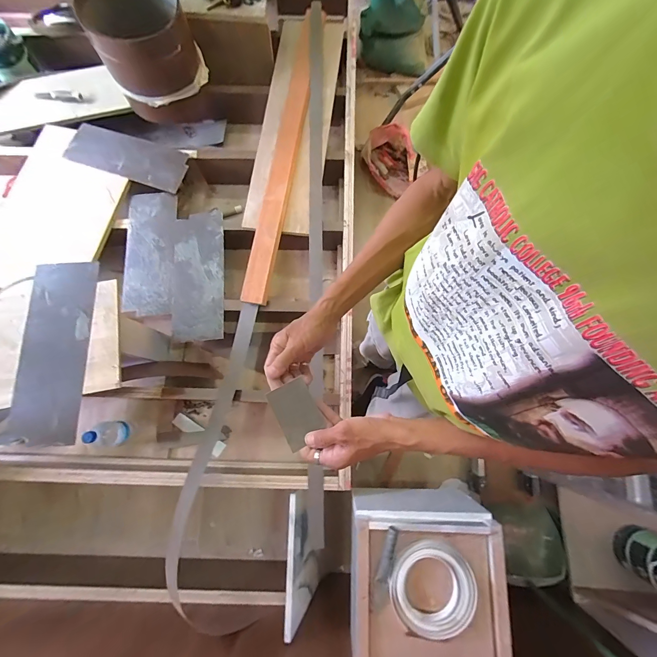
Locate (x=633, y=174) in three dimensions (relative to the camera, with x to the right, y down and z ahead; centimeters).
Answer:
(13.7, -6.9, 13.9)

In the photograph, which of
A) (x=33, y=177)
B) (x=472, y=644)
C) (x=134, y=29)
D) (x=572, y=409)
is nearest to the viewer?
(x=572, y=409)

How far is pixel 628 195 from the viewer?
14.3 centimetres

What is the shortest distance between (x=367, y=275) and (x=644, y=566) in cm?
143.6

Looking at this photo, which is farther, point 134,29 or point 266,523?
point 266,523

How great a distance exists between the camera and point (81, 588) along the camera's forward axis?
3.521ft

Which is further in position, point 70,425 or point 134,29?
point 134,29

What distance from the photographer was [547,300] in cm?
20.3

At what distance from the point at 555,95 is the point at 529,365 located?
16.4 centimetres

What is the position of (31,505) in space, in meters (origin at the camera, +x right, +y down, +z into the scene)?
(-1.059, 0.630, 1.104)

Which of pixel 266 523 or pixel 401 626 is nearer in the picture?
pixel 401 626

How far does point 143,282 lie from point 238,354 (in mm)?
395

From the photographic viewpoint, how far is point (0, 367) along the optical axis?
2.501ft

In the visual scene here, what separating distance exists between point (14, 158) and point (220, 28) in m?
0.895

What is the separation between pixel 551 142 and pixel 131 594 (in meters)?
1.544

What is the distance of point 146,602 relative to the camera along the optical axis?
0.991m

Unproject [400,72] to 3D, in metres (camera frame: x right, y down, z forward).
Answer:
(0.381, -1.346, 1.629)

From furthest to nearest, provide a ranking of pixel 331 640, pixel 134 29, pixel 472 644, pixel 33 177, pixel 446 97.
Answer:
pixel 33 177, pixel 134 29, pixel 331 640, pixel 472 644, pixel 446 97

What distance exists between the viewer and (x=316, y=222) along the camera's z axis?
3.945ft

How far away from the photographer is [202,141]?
51.01 inches

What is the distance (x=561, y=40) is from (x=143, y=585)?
1.597 metres

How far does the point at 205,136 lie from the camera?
129.5 centimetres

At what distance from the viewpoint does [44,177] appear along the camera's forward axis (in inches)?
46.26
